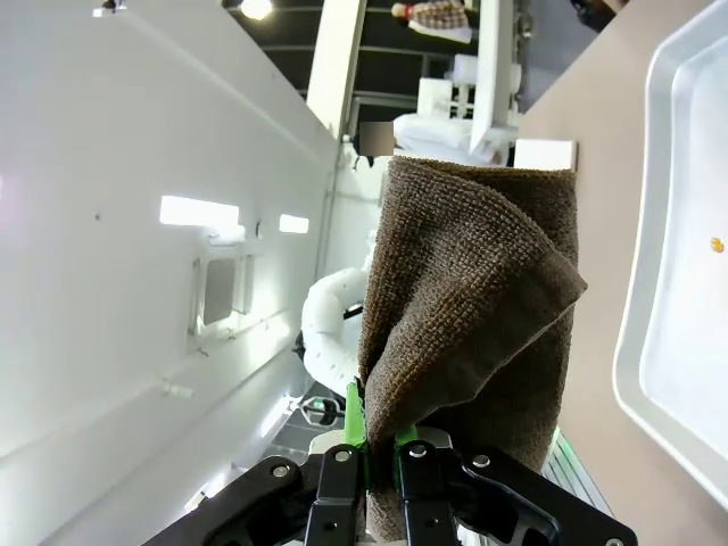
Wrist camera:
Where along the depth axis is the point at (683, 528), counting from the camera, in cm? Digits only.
21.1

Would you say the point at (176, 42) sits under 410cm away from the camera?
Yes.

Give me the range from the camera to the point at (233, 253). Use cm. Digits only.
335.6

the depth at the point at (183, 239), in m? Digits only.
2.620

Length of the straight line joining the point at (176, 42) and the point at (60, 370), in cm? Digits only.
202.3

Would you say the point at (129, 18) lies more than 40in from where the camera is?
Yes.

